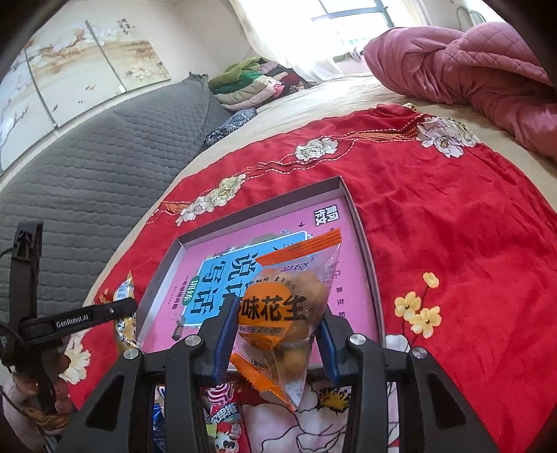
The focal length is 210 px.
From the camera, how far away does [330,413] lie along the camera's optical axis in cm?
11.0

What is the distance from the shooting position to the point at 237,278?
0.25 meters

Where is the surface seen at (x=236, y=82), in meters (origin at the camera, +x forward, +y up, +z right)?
(1.398, 1.360, -0.331)

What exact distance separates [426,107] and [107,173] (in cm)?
114.1

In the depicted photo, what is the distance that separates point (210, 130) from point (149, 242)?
113.5cm

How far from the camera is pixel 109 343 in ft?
0.86

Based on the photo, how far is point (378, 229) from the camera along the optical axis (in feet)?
0.67

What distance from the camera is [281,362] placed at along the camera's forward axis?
0.289ft

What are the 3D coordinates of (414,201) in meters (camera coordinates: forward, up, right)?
(0.200, 0.047, 0.154)

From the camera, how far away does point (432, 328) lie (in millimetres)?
118

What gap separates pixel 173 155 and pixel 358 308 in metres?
1.16

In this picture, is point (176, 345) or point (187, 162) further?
point (187, 162)

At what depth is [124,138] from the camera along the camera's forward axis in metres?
0.73

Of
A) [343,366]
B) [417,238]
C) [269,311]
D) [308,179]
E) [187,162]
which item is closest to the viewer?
[343,366]

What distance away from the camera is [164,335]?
23.4 centimetres

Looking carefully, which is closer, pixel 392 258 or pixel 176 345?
pixel 176 345

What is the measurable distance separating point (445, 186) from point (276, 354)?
0.870 feet

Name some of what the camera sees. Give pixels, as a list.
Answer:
- pink quilt (470, 66)
- grey quilted headboard (87, 174)
